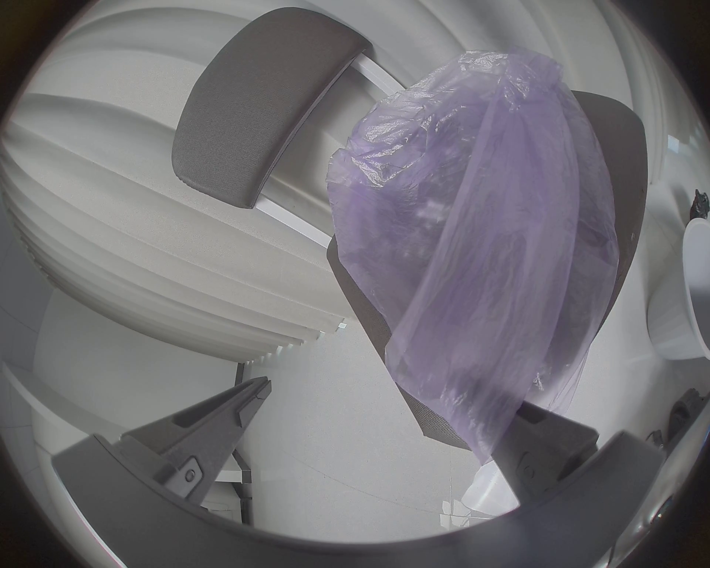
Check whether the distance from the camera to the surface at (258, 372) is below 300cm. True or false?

True

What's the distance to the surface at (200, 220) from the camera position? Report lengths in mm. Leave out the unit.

407

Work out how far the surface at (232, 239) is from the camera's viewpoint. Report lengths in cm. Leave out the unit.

47.3

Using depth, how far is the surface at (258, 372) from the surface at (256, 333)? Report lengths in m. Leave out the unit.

0.953

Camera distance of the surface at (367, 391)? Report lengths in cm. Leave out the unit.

70.4

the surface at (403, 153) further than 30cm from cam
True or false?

False

